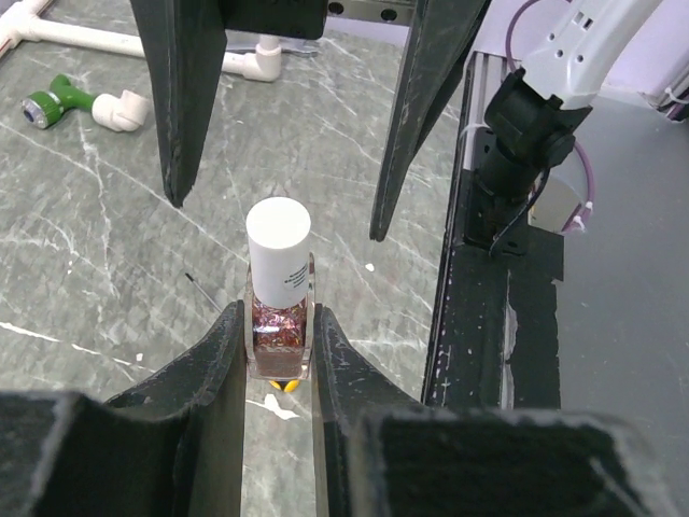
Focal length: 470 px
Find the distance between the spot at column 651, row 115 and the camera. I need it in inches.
28.4 inches.
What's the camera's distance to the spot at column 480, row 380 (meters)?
0.443 meters.
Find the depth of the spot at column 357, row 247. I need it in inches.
20.1 inches.
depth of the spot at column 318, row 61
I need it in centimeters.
69.1 centimeters.
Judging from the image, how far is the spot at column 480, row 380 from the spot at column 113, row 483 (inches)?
17.4 inches.
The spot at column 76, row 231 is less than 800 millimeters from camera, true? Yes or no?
Yes.
